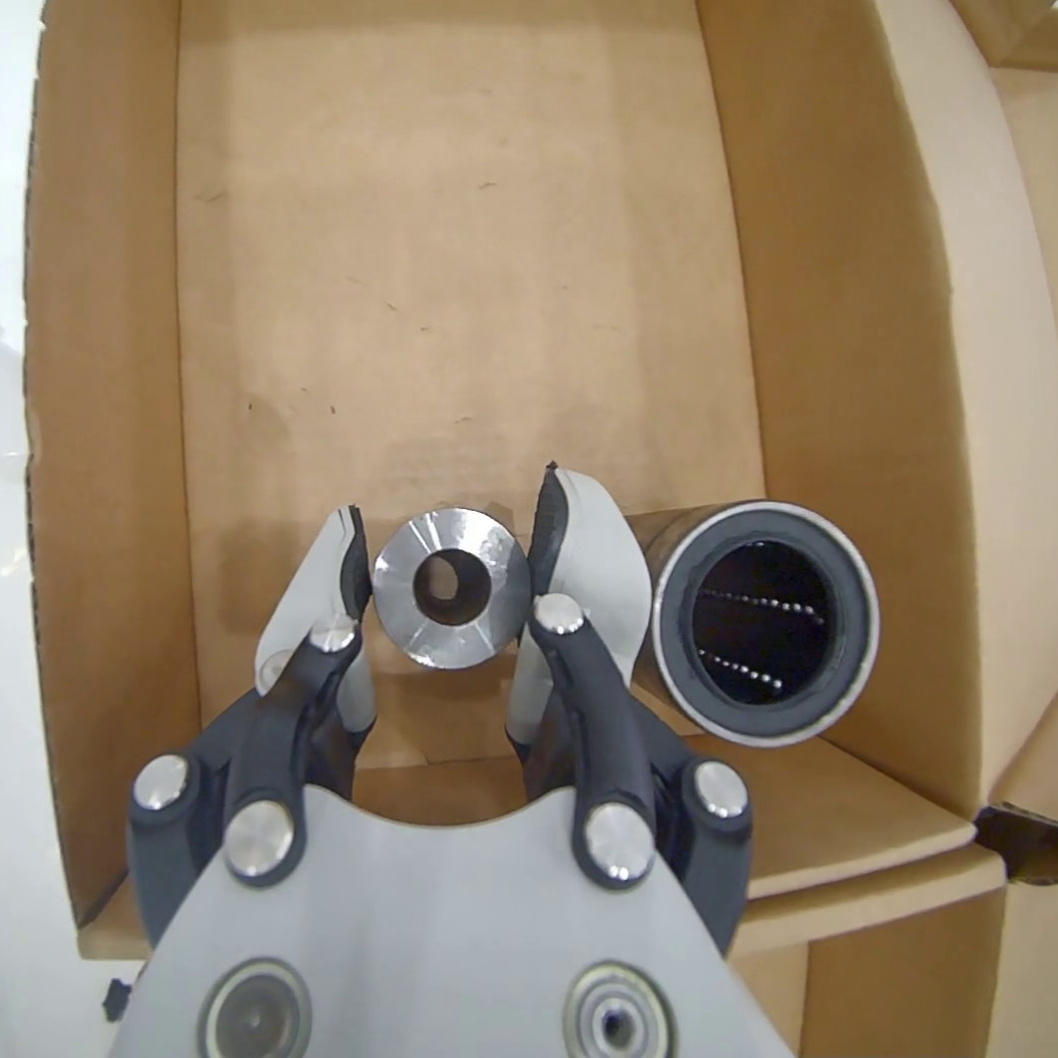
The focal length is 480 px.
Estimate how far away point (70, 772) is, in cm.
9.6
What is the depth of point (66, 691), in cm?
9.7
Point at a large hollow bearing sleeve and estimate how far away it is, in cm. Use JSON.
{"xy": [765, 637], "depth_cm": 11.5}
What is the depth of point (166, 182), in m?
0.154
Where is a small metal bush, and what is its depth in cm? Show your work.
Position in the image: (407, 600)
Edges: (419, 516), (485, 661)
Size in the image = √((485 − 419)² + (661 − 516)²) = 159 px
Real size ≈ 3.7 cm
Depth = focal length × real size ÷ size in the image = 480 × 3.7 ÷ 159 = 11.2 cm
